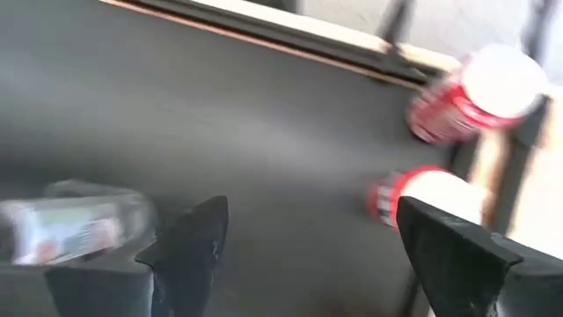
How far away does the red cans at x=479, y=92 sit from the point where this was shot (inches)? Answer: 8.8
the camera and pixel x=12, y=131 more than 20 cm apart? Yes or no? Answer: Yes
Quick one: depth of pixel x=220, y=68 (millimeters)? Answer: 373
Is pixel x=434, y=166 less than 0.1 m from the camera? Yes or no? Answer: No
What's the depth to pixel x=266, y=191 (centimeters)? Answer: 35.4
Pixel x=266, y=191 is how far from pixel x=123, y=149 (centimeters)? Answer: 19.9
